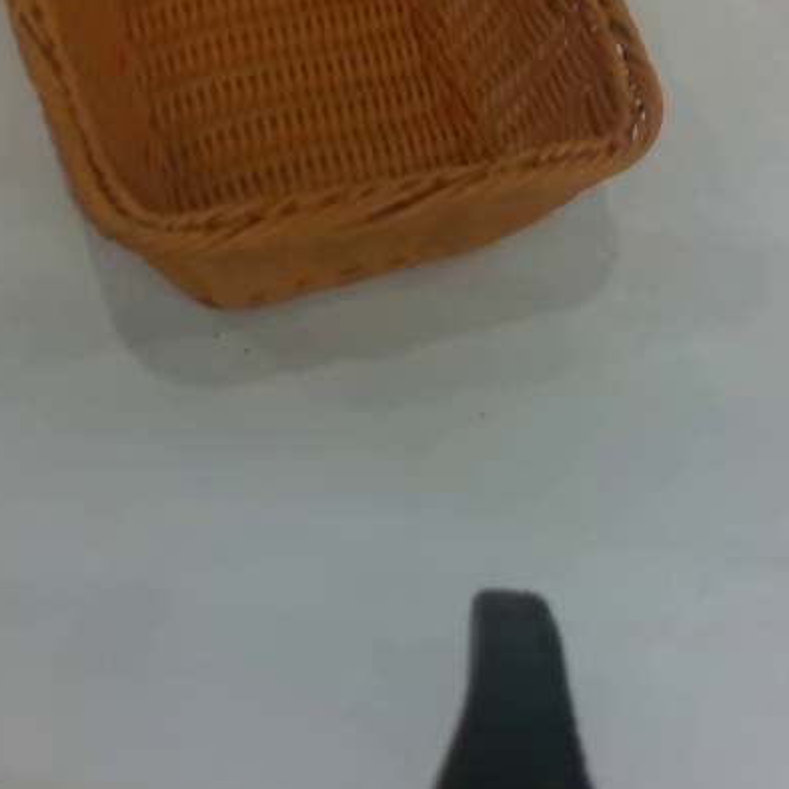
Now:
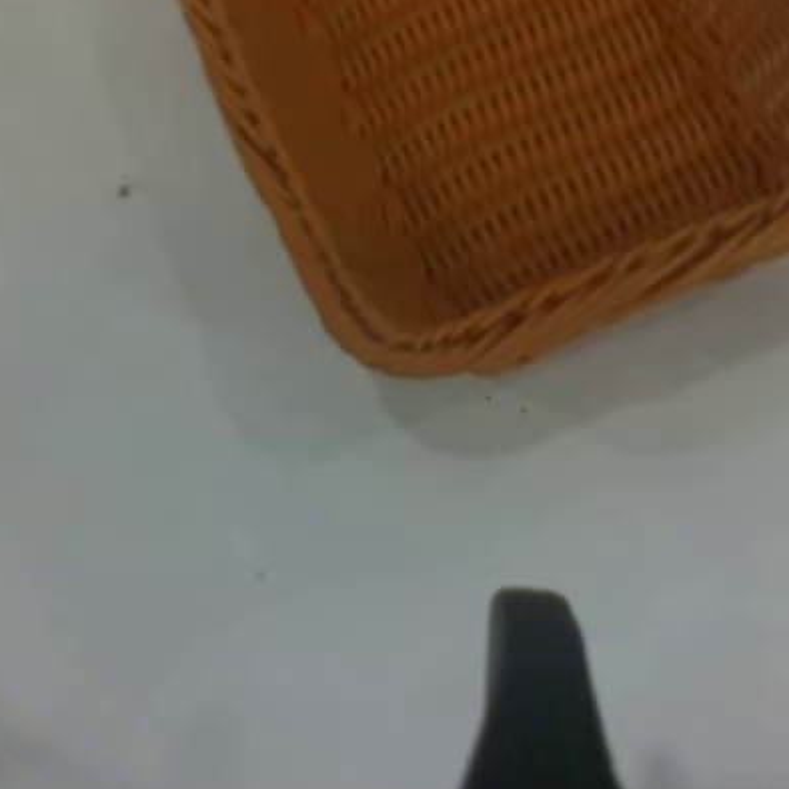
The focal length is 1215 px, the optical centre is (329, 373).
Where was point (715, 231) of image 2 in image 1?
[439, 179]
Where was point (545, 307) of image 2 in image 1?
[282, 213]
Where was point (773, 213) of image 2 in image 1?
[489, 173]
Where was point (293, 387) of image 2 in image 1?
[28, 297]
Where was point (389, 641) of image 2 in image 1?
[81, 542]
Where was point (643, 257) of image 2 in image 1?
[375, 188]
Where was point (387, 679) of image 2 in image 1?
[72, 577]
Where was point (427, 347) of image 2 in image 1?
[170, 229]
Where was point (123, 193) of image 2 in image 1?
out of view
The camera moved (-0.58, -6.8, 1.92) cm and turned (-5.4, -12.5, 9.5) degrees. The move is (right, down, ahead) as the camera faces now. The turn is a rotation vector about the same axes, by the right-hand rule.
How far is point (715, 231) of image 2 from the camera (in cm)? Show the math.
In image 1: (439, 179)
Lens distortion: small
With the camera's turn undone = (439, 179) rotated by (5.4, 12.5, -9.5) degrees = (674, 9)
Shift in y = 9 - 231 = -222 px
Pixels from centre = 9 - 373 = -364 px
Depth = (focal length × move down - pixels from centre × move ahead) / shift = (1215 × (-6.8) - (-364) × 1.92) / (-222) = (-8262 - (-698.88)) / (-222) = -7563.12 / (-222) = 34.1 cm
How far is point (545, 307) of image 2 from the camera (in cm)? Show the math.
In image 1: (282, 213)
Lens distortion: small
With the camera's turn undone = (282, 213) rotated by (5.4, 12.5, -9.5) degrees = (513, 80)
Shift in y = 80 - 307 = -227 px
Pixels from centre = 80 - 373 = -293 px
Depth = (focal length × move down - pixels from centre × move ahead) / shift = (1215 × (-6.8) - (-293) × 1.92) / (-227) = (-8262 - (-562.56)) / (-227) = -7699.44 / (-227) = 33.9 cm
